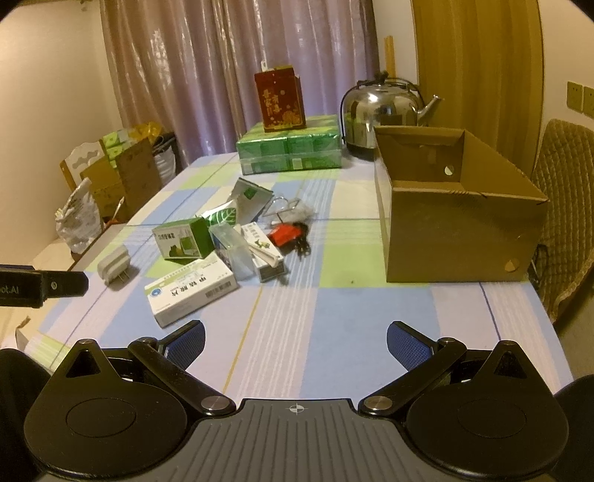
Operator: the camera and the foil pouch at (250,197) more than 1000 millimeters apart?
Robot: No
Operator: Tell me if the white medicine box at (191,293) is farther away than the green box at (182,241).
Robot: No
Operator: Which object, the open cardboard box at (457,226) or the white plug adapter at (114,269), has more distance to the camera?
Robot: The white plug adapter
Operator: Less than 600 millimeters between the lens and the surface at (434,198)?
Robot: Yes
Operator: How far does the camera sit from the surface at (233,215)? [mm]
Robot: 474 millimeters
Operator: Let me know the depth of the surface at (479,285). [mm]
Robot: 306 millimeters
